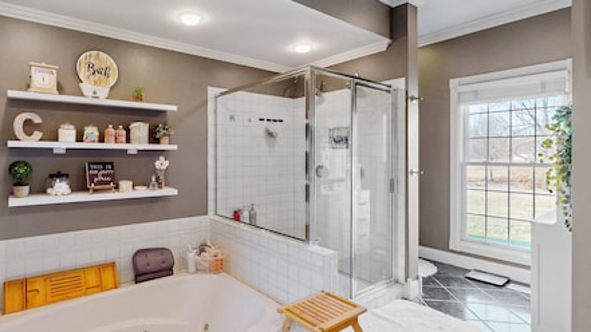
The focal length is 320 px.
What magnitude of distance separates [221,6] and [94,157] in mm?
1488

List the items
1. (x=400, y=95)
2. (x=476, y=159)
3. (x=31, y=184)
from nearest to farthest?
(x=31, y=184) < (x=400, y=95) < (x=476, y=159)

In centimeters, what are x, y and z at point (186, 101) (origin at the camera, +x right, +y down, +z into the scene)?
(-101, -60, 284)

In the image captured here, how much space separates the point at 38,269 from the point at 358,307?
7.15 ft

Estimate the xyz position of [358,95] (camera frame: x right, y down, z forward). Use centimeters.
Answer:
(51, -61, 286)

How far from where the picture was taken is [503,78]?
360 cm

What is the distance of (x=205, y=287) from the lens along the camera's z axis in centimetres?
264

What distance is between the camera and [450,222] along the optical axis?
13.0 ft

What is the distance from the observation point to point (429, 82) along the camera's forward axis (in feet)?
13.2

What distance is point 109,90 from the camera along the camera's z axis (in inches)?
91.2

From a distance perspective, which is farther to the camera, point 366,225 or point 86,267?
point 366,225

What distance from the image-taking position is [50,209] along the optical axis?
6.92 ft

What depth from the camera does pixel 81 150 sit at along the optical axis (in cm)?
222

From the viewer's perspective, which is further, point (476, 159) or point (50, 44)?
point (476, 159)

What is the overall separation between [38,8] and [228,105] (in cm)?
167

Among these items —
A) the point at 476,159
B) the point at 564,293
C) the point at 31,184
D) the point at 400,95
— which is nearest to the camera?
the point at 31,184

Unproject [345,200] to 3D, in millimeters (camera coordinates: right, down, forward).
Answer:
(401, 292, 2950)

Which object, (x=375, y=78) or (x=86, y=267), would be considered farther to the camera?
(x=375, y=78)

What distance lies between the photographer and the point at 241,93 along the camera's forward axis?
3073 millimetres

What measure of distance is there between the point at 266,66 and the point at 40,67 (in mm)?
2118

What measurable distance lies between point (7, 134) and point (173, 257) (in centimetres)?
156

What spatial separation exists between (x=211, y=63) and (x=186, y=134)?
74cm

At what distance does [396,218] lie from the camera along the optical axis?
3077 millimetres
